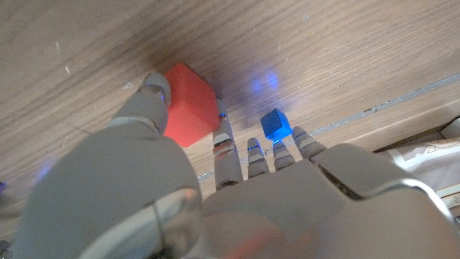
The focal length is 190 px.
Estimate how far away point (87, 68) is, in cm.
12.6
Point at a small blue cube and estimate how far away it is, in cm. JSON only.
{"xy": [275, 125], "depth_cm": 20.9}
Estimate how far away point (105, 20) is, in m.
0.107
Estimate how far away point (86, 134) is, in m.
0.177
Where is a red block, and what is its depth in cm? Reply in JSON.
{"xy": [190, 102], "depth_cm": 12.5}
